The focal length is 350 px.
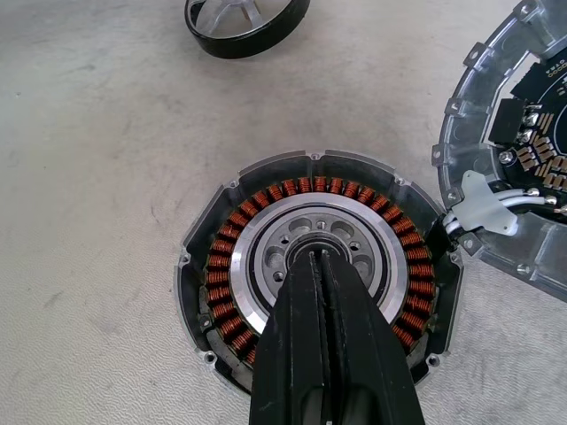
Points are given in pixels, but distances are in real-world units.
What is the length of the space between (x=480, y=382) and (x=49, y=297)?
0.16 m

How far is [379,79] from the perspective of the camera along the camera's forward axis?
20.0 centimetres

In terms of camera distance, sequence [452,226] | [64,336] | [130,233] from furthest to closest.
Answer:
[130,233], [64,336], [452,226]

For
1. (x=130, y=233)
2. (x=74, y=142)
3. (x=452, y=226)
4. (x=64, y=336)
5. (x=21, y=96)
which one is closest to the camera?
(x=452, y=226)

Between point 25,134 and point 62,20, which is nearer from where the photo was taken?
point 25,134

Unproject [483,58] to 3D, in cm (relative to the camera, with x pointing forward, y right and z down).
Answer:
(10.9, 6.5, -4.8)

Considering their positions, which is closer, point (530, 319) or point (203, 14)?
point (530, 319)

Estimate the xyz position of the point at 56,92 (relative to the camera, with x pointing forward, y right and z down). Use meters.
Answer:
(0.215, -0.139, -0.074)

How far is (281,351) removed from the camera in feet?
0.21

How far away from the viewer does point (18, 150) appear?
0.618ft

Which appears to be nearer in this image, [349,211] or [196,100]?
[349,211]

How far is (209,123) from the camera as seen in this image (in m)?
0.19

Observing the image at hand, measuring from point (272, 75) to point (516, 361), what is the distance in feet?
0.60

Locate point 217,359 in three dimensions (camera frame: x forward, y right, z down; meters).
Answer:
(0.099, -0.017, 0.043)

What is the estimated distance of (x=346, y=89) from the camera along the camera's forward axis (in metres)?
0.20

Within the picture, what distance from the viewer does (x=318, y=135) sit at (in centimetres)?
17.8

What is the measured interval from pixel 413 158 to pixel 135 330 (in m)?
0.14

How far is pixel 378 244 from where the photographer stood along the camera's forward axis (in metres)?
0.12

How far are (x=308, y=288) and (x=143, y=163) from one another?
12.9 cm

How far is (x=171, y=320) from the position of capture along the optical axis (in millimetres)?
131

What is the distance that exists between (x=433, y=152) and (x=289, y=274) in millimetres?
71

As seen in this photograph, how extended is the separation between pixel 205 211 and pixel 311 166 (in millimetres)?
44

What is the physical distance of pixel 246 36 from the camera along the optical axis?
0.20 m
